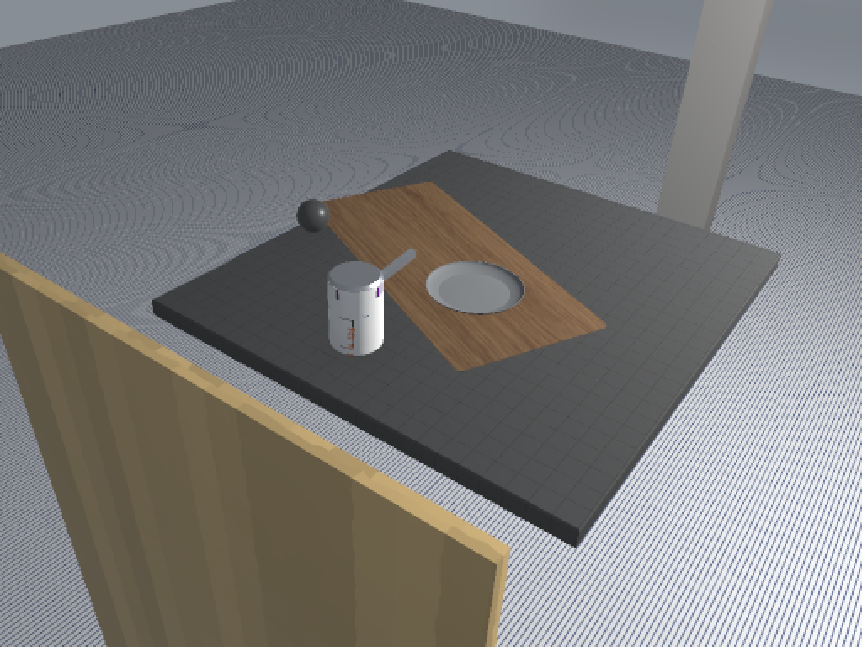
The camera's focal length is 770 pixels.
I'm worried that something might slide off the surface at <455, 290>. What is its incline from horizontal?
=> About 0°
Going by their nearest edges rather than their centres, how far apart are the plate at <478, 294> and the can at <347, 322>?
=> About 10.6 cm
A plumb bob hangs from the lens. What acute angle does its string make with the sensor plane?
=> About 35°
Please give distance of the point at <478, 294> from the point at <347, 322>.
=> About 25.6 cm
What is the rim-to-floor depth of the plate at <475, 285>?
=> About 1.1 cm
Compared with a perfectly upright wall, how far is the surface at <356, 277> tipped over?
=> About 90°
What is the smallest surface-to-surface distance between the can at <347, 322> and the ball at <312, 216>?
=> About 27.2 cm
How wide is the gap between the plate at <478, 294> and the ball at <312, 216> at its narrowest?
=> About 22.3 cm
